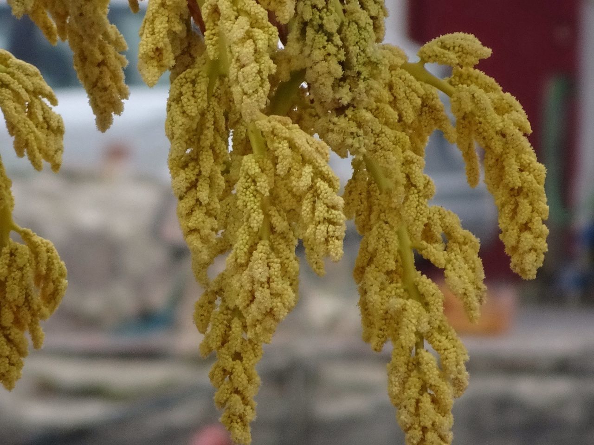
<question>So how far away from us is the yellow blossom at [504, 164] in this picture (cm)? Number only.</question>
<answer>57.8</answer>
